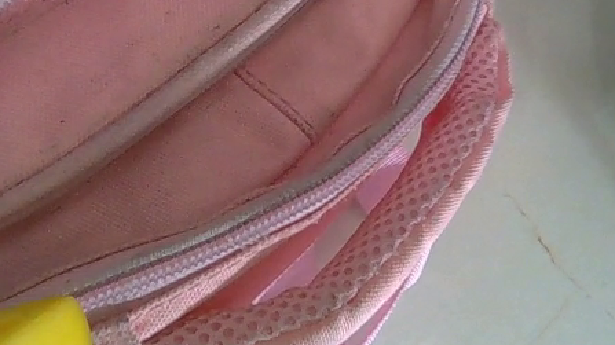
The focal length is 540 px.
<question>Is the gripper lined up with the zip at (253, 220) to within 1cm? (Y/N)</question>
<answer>N</answer>
